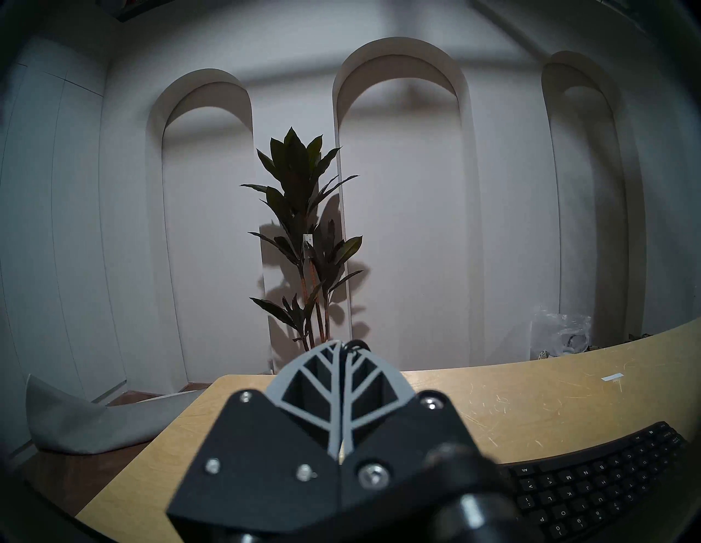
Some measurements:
further back: point (x=595, y=186) or point (x=283, y=166): point (x=595, y=186)
distance from camera to point (x=188, y=262): 1.85 m
point (x=500, y=374) depth value: 0.40 m
depth at point (x=106, y=444): 1.10 m
